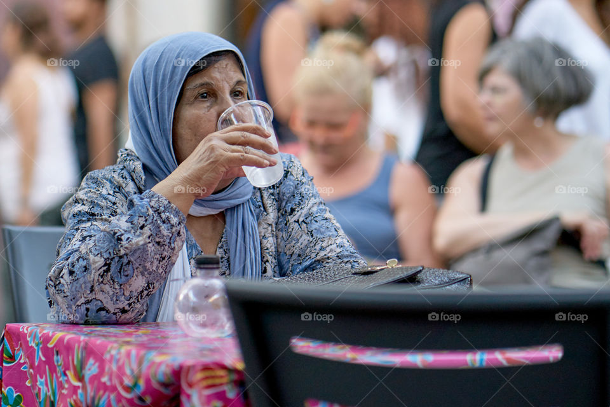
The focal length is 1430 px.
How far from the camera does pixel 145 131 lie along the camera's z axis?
3.54 m

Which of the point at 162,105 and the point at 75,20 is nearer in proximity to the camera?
the point at 162,105

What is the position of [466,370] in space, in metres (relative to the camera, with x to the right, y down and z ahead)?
(0.17, 0.17, 1.48)

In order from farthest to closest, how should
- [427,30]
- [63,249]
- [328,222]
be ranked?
1. [427,30]
2. [328,222]
3. [63,249]

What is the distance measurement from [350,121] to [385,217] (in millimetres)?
483

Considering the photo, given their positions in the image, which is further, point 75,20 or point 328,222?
point 75,20

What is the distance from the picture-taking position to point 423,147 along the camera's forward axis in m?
7.04

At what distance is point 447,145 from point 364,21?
1449 millimetres

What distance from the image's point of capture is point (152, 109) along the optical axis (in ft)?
11.6

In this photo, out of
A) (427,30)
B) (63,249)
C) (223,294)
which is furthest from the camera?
(427,30)

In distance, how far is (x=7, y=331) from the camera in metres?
2.81

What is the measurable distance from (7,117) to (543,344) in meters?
7.52

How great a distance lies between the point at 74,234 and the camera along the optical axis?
2.97 metres

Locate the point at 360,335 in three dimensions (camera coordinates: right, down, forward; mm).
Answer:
(58, 137, 1488)

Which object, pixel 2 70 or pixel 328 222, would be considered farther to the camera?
pixel 2 70

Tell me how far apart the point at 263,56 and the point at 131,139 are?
4183mm

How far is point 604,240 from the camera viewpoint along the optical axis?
18.5 ft

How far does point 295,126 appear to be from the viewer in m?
6.74

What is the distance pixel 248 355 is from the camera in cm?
158

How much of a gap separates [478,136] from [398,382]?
17.5 ft

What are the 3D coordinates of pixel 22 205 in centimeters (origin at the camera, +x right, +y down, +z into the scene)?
(-168, 1, 853)

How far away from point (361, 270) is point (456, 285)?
209 mm

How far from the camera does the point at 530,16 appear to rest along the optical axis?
6.71 m
